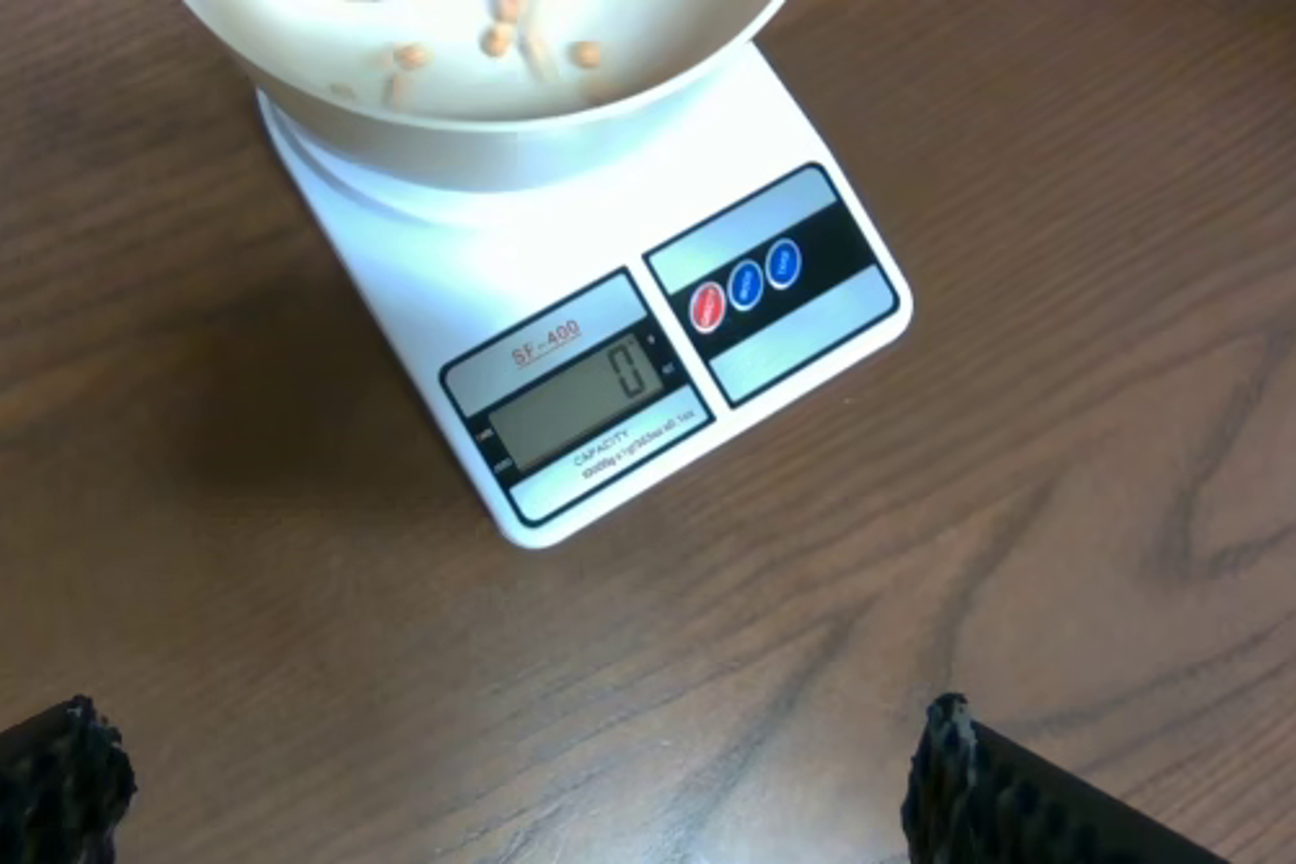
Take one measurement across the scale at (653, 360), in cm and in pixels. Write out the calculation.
True span ≈ 15.1 cm
Edges: (388, 336), (791, 98)
Apparent span = √((791 - 388)² + (336 - 98)²) = 468 px
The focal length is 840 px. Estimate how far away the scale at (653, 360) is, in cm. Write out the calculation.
Depth = focal length × true span / apparent span = 840 × 15.1 / 468 = 27.1 cm
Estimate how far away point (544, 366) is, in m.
0.253
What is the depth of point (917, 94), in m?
0.297
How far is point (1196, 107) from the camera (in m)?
0.301
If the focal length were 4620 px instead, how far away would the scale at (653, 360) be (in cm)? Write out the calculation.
Depth = focal length × true span / apparent span = 4620 × 15.1 / 468 = 149.1 cm
